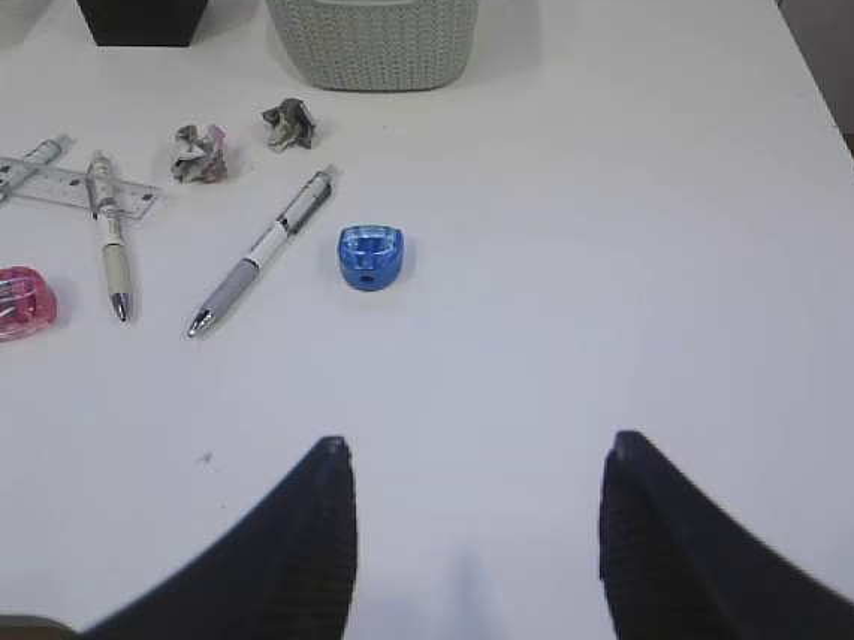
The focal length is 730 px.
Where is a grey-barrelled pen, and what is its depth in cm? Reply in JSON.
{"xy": [259, 251], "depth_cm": 43.0}
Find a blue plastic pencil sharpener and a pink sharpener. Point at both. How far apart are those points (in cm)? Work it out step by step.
Blue plastic pencil sharpener: pixel (370, 254), depth ~ 41.7 cm
Pink sharpener: pixel (18, 299), depth ~ 39.8 cm
Difference across the image ~ 18.8 cm
Depth difference = 41.7 - 39.8 = 1.9 cm
Total distance = sqrt(difference across the image**2 + depth difference**2) = sqrt(18.8**2 + 1.9**2) = 18.9 cm
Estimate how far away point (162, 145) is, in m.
0.50
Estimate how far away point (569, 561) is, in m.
0.33
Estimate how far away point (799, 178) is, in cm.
48.4
